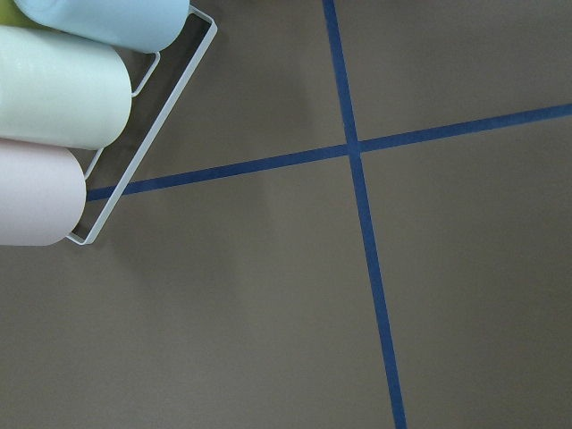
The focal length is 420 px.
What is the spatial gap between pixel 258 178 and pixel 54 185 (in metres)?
0.159

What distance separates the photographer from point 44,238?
0.266 m

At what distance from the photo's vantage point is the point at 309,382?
363mm

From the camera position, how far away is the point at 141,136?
366mm

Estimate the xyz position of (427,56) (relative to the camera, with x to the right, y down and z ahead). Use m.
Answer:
(0.120, -0.136, 0.352)

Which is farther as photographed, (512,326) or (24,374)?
(24,374)

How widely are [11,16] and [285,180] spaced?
21.7 centimetres

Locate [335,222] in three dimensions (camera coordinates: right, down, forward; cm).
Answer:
(4.2, 0.4, 35.9)

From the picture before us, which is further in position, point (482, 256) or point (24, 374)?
point (24, 374)

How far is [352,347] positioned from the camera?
36.0cm

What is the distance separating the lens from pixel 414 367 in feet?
1.172

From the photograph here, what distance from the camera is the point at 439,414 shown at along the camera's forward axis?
35.7 centimetres

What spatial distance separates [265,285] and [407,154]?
16.7cm

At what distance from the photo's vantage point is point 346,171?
14.08 inches

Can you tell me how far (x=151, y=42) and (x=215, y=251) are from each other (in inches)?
6.83

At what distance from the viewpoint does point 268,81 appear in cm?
36.0

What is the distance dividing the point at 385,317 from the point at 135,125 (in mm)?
275

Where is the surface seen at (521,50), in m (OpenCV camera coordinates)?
(0.198, -0.140, 0.348)

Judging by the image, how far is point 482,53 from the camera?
1.148 feet

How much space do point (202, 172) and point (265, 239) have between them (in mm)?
80
